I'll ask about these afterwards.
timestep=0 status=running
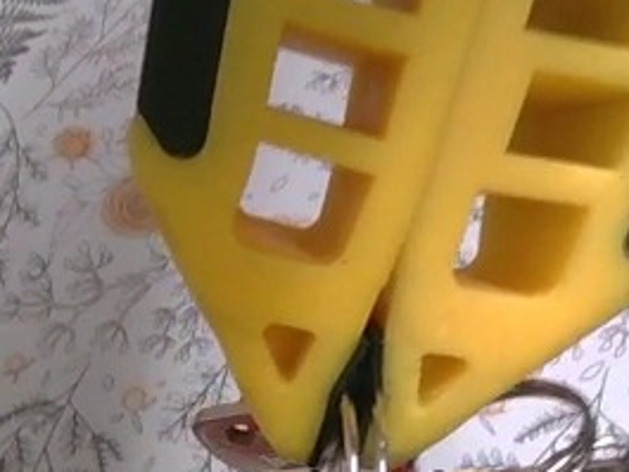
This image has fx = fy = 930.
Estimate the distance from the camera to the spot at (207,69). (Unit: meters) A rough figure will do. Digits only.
0.08
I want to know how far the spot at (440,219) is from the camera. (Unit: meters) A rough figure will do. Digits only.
0.08
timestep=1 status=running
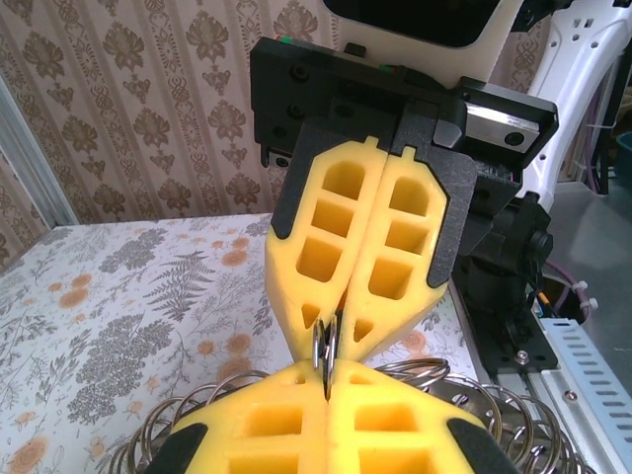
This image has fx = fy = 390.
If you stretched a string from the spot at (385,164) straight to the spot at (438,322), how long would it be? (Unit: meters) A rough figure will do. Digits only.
0.38
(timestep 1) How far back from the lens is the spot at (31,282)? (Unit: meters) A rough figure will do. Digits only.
0.60
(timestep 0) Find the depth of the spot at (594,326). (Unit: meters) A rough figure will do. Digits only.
0.09
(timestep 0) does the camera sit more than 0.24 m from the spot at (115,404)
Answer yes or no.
Yes
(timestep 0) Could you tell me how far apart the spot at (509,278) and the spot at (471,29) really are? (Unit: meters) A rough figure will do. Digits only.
0.03
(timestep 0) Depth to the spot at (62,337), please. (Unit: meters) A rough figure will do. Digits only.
0.39
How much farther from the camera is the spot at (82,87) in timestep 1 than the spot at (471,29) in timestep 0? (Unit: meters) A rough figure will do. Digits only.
0.58
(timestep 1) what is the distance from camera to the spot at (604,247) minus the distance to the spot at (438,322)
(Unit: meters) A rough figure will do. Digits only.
0.08
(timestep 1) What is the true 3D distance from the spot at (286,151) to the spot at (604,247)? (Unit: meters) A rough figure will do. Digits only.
0.56
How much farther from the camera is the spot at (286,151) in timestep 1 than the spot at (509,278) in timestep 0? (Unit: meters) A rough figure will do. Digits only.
0.06
